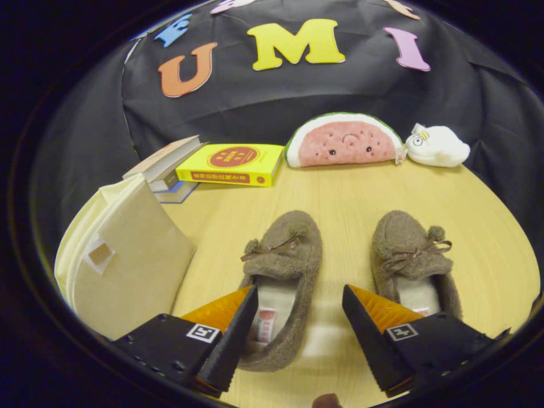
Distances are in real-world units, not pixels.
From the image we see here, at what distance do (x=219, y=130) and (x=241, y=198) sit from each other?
50.9 cm

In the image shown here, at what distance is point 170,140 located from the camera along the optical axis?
75.9cm

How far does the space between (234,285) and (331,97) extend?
72.8 cm

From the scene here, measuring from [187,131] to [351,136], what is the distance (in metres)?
0.721

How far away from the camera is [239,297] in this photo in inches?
4.77

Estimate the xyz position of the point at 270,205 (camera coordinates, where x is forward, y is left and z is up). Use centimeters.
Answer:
(34.2, 0.3, -0.4)

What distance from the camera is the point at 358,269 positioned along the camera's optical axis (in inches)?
7.78

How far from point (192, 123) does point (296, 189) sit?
2.177ft

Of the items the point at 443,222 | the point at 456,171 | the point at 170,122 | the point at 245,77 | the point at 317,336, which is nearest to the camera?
the point at 317,336

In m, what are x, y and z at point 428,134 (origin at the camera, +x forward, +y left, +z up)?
(0.317, -0.404, 0.226)

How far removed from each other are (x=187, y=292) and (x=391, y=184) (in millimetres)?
441

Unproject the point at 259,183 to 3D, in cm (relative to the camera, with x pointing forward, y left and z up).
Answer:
(40.3, 2.8, 5.1)

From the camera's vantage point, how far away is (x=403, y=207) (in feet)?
0.861

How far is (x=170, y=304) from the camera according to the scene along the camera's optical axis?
0.194m

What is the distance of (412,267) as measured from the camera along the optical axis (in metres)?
0.122

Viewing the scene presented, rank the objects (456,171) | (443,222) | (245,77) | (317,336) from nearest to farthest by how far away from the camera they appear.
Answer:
(317,336) < (443,222) < (456,171) < (245,77)

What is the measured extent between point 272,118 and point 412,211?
2.037ft

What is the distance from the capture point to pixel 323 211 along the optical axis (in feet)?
0.986

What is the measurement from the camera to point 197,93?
0.609 meters

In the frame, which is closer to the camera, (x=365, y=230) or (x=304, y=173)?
(x=365, y=230)

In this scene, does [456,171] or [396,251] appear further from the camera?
[456,171]

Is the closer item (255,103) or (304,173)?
(304,173)

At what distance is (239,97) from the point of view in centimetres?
61.0
